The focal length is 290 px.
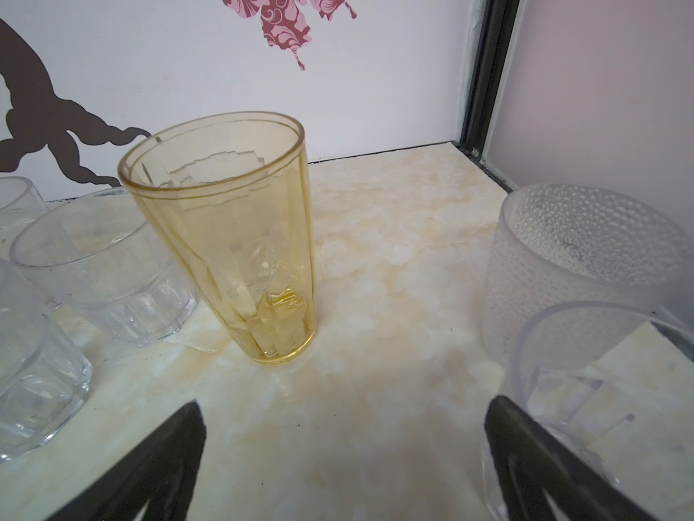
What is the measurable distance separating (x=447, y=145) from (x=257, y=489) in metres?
0.438

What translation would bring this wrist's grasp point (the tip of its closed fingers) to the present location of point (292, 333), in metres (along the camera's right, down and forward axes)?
(-0.034, -0.002, 0.096)

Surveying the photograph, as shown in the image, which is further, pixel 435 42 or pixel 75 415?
pixel 435 42

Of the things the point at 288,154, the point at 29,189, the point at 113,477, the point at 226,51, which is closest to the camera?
the point at 113,477

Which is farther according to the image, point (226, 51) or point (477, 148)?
point (477, 148)

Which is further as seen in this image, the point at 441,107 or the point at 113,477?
the point at 441,107

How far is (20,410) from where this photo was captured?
0.168m

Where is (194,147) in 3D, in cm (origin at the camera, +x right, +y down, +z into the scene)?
(-8.7, -6.1, 16.5)

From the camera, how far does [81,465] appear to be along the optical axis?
0.571ft

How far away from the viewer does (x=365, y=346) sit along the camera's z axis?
215mm

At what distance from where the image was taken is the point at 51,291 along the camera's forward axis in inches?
6.81

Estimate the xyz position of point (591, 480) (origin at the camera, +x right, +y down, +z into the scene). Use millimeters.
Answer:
(51, 43, 63)

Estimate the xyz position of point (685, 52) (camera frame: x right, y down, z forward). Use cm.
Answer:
(26.9, -15.4, 22.6)

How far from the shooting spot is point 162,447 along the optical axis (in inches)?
3.01

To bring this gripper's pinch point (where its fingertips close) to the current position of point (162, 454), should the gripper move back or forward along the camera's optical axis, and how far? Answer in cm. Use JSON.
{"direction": "back", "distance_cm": 2.0}

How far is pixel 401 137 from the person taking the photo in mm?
475

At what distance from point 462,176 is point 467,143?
146 mm

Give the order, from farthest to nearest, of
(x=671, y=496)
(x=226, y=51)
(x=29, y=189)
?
(x=226, y=51)
(x=29, y=189)
(x=671, y=496)

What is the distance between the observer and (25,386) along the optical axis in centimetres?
16.6

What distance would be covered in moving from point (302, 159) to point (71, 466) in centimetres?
21.3

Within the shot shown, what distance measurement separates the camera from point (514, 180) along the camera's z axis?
42.9 centimetres

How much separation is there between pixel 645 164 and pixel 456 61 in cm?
28.0

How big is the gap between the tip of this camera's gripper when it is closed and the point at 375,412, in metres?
0.098

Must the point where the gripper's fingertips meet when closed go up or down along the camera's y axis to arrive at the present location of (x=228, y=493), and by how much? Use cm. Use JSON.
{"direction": "down", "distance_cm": 7.0}

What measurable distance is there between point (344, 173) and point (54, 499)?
1.196 ft

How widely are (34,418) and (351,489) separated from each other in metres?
0.193

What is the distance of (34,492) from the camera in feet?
0.540
